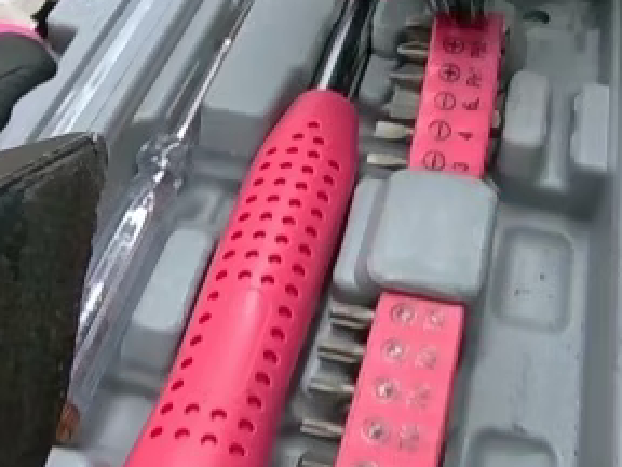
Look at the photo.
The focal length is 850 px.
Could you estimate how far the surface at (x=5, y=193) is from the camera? 7.5 cm
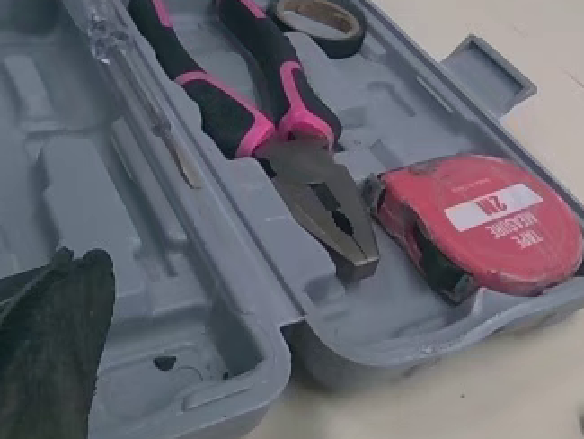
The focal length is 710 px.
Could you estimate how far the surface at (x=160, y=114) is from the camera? 22.4 cm
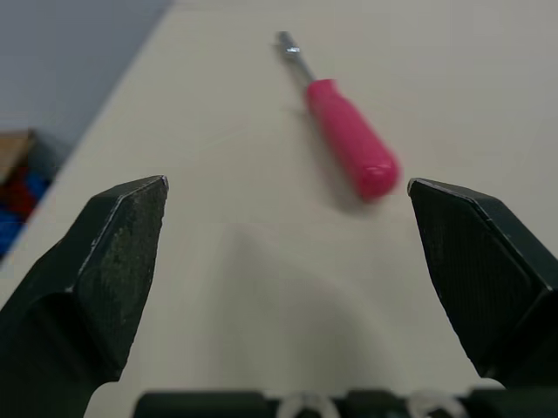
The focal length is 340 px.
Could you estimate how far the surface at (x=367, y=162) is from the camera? 16.3 cm
